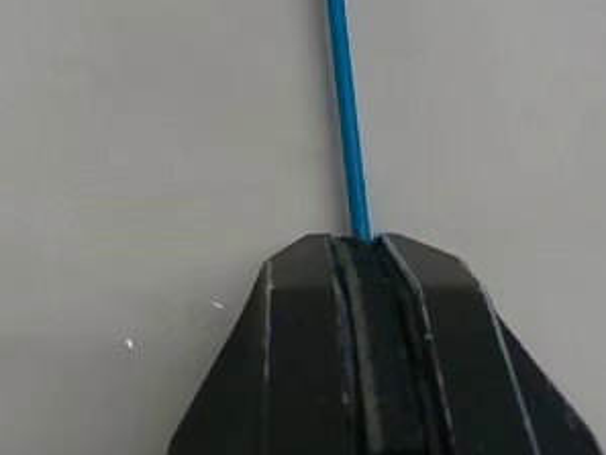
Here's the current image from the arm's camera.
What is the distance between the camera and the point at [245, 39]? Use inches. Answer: About 4.4 in
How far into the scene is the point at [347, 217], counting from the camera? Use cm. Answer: About 10.5 cm
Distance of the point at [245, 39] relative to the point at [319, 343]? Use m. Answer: About 0.058 m
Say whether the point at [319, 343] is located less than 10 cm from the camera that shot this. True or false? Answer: True
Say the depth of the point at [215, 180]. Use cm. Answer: About 10.7 cm
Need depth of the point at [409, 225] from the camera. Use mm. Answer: About 105 mm
